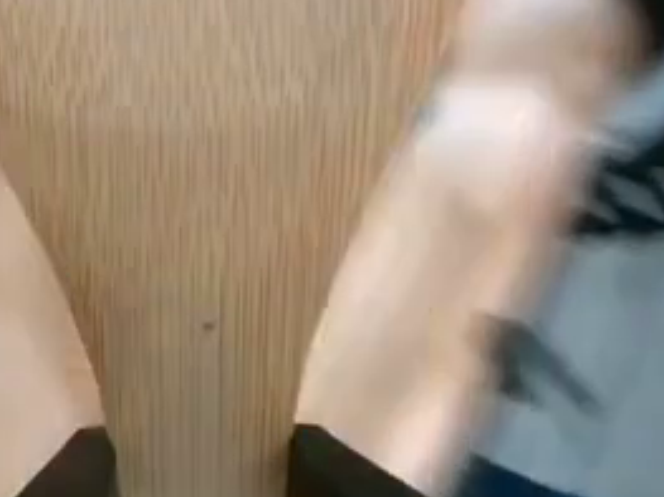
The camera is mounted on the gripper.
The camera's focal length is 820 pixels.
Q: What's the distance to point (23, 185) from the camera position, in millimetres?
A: 92 mm
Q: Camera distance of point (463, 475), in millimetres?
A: 511 mm
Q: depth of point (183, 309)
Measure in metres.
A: 0.097 m
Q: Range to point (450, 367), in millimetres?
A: 504 mm
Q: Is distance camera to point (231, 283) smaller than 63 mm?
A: no
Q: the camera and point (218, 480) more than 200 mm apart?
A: no
